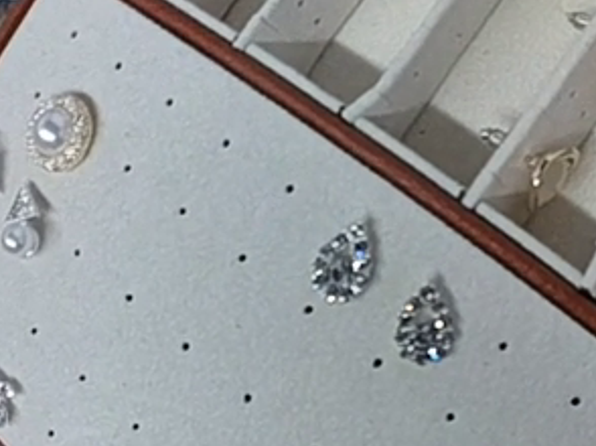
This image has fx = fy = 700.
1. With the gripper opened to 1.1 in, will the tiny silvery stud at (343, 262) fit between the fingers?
Yes.
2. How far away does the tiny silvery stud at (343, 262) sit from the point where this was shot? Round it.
Approx. 0.11 m.
